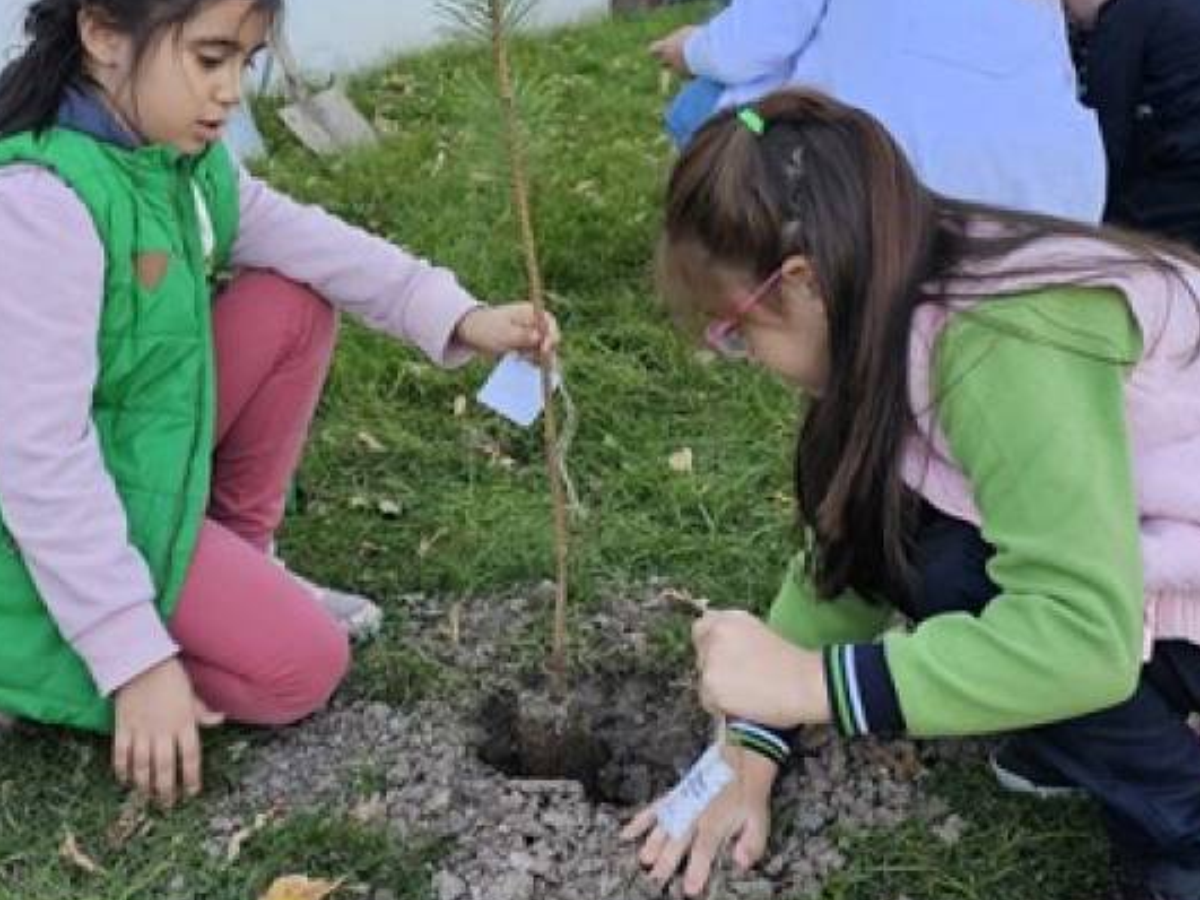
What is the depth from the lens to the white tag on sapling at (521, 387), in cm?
216.0
